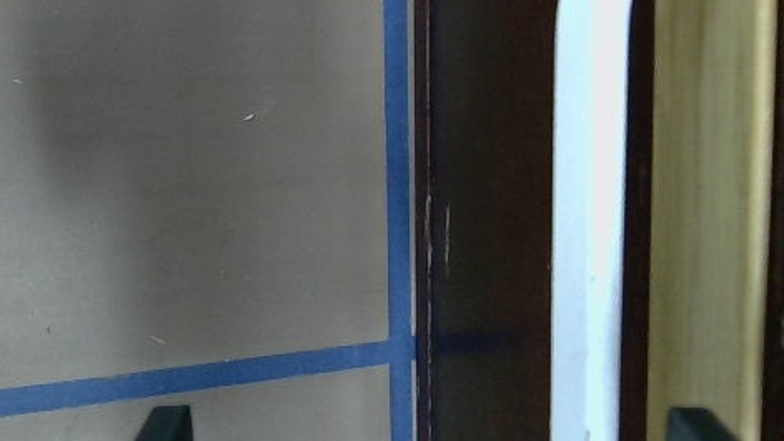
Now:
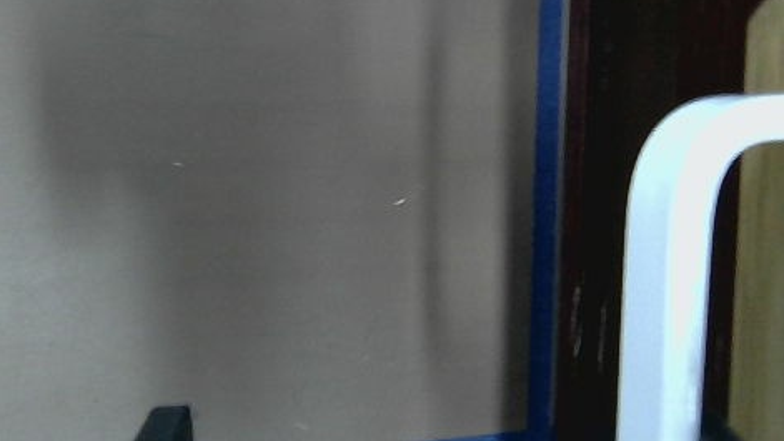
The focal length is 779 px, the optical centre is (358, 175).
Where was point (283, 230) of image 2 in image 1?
[131, 144]
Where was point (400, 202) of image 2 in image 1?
[249, 117]
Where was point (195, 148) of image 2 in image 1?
[35, 63]
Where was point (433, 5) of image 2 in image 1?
out of view
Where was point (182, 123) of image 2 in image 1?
[20, 38]
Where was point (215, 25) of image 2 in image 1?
out of view
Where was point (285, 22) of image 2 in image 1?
out of view
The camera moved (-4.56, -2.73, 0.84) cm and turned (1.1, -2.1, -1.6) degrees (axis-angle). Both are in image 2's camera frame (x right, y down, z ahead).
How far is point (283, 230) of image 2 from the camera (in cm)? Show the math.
Same point in image 1: (131, 144)
Lens distortion: small
Without the rotation = (131, 144) rotated by (-1.1, 2.1, 1.6) degrees = (163, 153)
Disparity in x = 163 - 283 = -120 px
Pixels from centre = 163 - 358 = -195 px
Depth = (focal length · move right - pixels from centre · move ahead) / disparity = (779 · (-4.56) - (-195) · 0.84) / (-120) = (-3552.24 - (-163.8)) / (-120) = -3388.44 / (-120) = 28.2 cm
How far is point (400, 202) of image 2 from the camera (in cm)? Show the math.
Same point in image 1: (249, 117)
Lens distortion: small
Without the rotation = (249, 117) rotated by (-1.1, 2.1, 1.6) degrees = (280, 130)
Disparity in x = 280 - 400 = -120 px
Pixels from centre = 280 - 358 = -78 px
Depth = (focal length · move right - pixels from centre · move ahead) / disparity = (779 · (-4.56) - (-78) · 0.84) / (-120) = (-3552.24 - (-65.52)) / (-120) = -3486.72 / (-120) = 29.1 cm
